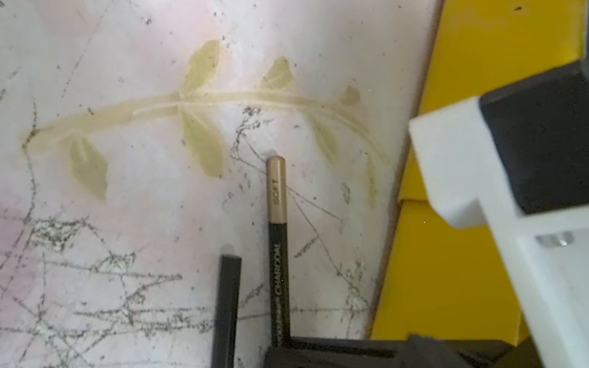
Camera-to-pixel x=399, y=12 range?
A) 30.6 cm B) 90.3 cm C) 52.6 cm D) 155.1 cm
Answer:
A
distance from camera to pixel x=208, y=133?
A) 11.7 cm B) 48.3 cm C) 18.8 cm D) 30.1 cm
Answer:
C
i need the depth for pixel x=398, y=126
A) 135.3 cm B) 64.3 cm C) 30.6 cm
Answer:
C
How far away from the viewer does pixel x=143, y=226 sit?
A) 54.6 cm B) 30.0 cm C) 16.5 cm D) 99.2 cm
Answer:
C
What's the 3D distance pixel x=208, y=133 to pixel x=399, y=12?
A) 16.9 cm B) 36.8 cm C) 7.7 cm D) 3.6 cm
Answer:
A
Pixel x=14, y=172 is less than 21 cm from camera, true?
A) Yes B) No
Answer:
A
